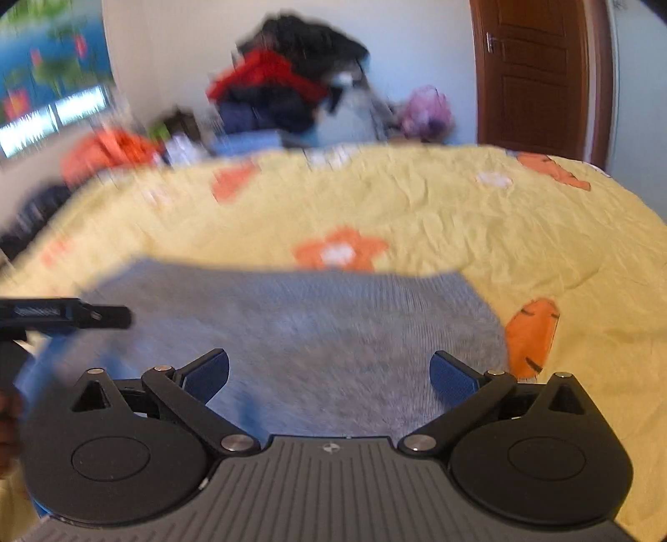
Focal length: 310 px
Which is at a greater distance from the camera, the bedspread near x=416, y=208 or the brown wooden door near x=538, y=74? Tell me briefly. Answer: That's the brown wooden door.
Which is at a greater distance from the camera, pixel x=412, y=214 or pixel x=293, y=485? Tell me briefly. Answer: That's pixel x=412, y=214.
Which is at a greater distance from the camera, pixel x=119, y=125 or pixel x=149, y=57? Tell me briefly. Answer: That's pixel x=149, y=57.
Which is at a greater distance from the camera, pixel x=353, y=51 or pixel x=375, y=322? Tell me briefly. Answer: That's pixel x=353, y=51.
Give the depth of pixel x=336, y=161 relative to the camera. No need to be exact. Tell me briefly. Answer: 0.53m or so.
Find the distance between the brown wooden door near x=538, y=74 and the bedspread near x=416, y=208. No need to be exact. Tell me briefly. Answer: Just about 2.13m.
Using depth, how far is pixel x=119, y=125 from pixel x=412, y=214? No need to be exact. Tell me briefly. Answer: Looks like 2.32m.
